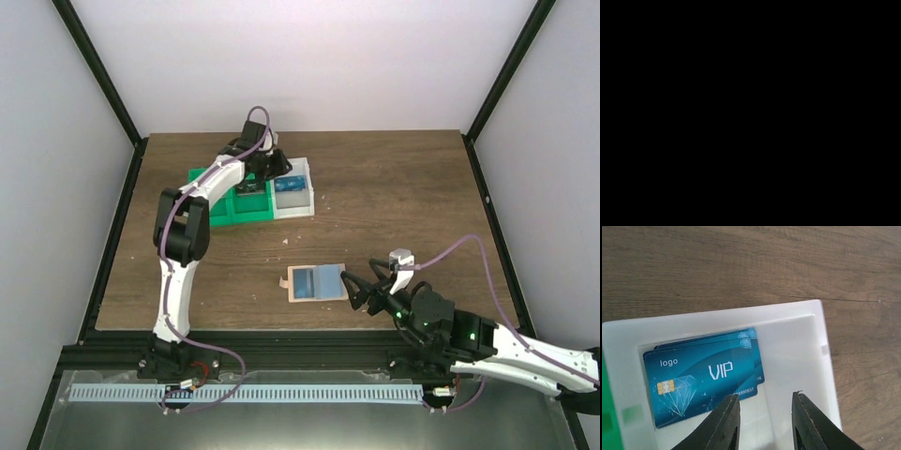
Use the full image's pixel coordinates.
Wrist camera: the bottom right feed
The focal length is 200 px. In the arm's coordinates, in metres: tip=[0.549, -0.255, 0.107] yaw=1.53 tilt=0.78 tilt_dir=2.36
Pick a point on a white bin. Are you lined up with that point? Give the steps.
White bin: pixel (753, 314)
Going straight down, the gripper lands at: (712, 386)
Gap right in the picture ≈ -0.001 m
Gap up in the picture ≈ 0.047 m
Picture right, in the arm's axes = (cos(yaw), sin(yaw)) = (cos(1.53), sin(1.53)) = (0.041, 0.999)
Picture up, in the arm's axes = (-sin(yaw), cos(yaw)) = (-0.999, 0.041)
Move = gap right * picture right + gap up * picture up = -0.001 * (0.041, 0.999) + 0.047 * (-0.999, 0.041) = (-0.047, 0.001) m
Goal = tip + move = (0.549, -0.255) + (-0.047, 0.001) = (0.502, -0.254) m
Length of the move = sqrt((-0.047)^2 + 0.001^2) = 0.047 m
Lined up (within 0.02 m)? 0.047 >= 0.02, so no
